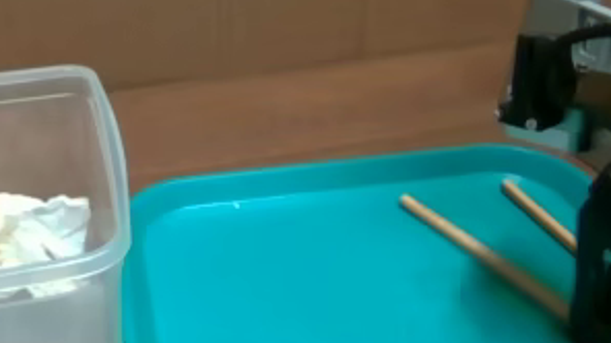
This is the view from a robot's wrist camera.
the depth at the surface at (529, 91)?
The surface at (529, 91) sits about 32.1 centimeters away.
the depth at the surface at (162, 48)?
The surface at (162, 48) sits about 59.8 centimeters away.
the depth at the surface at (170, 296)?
The surface at (170, 296) sits about 36.2 centimeters away.
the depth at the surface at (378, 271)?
The surface at (378, 271) sits about 39.0 centimeters away.
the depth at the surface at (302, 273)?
The surface at (302, 273) sits about 38.4 centimeters away.
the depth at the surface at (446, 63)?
The surface at (446, 63) sits about 67.9 centimeters away.
